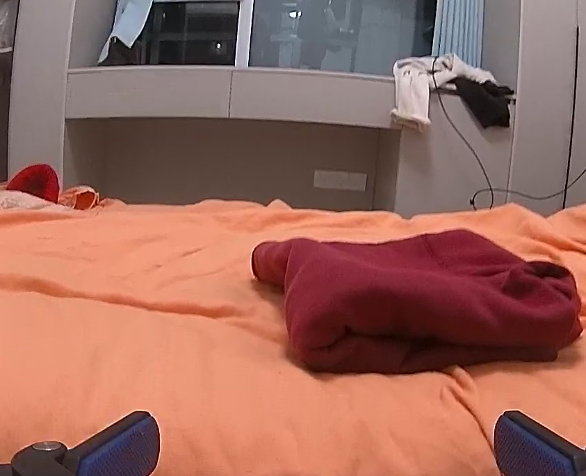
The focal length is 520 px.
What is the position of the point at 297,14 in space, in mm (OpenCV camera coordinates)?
(3, -1218, 2650)

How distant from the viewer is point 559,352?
1.161 feet

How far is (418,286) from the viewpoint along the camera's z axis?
314mm

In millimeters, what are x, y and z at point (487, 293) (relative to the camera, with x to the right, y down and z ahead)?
(128, 35, 325)

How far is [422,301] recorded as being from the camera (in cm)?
31.1

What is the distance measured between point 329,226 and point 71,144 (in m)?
1.671

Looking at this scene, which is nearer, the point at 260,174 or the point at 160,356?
the point at 160,356

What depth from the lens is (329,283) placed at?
32.2 cm

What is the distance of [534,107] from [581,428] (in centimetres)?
194.9

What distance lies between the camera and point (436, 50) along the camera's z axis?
2.280m

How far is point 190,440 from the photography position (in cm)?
22.0

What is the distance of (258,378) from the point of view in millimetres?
285

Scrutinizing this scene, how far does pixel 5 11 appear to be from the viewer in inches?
79.39

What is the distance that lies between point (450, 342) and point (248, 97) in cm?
174.8

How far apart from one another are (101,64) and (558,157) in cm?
199.3

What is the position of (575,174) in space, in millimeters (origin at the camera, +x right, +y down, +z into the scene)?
(1159, -289, 1918)

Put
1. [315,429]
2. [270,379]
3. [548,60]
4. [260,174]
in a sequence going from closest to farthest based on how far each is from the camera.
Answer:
1. [315,429]
2. [270,379]
3. [548,60]
4. [260,174]

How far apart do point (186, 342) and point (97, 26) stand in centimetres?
224.8

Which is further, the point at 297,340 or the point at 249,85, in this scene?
the point at 249,85

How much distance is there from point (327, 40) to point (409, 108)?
1.052 meters

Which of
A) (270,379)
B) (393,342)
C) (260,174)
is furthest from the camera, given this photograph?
(260,174)

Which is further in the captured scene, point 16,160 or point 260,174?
point 260,174

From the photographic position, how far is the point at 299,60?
2.688 meters
